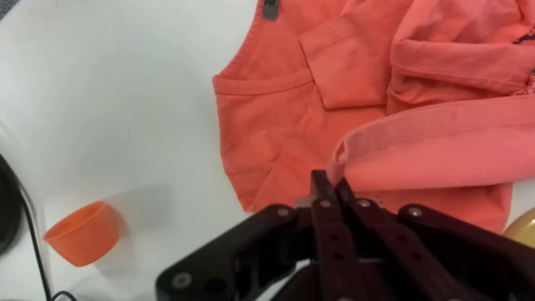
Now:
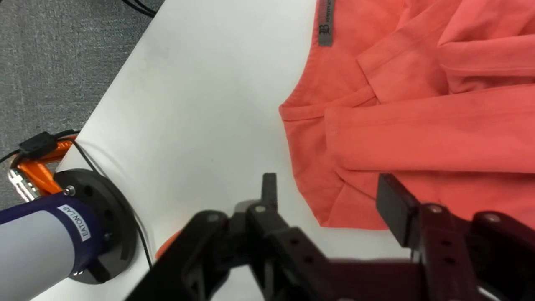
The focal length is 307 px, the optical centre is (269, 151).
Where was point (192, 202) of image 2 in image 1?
[96, 177]
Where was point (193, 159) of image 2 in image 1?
[104, 126]
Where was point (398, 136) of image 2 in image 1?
[330, 123]
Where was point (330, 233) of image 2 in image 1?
hidden
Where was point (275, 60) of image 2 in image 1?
[213, 26]
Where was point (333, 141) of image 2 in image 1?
[266, 121]
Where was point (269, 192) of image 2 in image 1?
on the gripper
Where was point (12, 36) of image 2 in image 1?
out of view
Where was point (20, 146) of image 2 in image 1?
out of view
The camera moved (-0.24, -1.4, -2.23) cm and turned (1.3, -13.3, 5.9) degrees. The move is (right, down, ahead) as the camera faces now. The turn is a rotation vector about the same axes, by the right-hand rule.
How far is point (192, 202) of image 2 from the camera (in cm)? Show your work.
In image 1: (96, 177)
Lens distortion: small
With the camera's turn undone = (96, 177) rotated by (-1.3, 13.3, -5.9) degrees = (183, 194)
Disparity in x = 183 - 192 = -9 px, too small to triangulate
Depth by eye ≈ 37.5 cm
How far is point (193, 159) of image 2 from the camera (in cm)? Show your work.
In image 1: (104, 126)
Lens distortion: small
With the camera's turn undone = (104, 126) rotated by (-1.3, 13.3, -5.9) degrees = (186, 147)
Disparity in y = 147 - 159 = -12 px
Pixels from centre = 147 - 151 = -4 px
Depth = (focal length · move down - pixels from centre · move ahead) / disparity = (307 · (-1.4) - (-4) · (-2.23)) / (-12) = (-429.8 - 8.92) / (-12) = -438.72 / (-12) = 36.6 cm
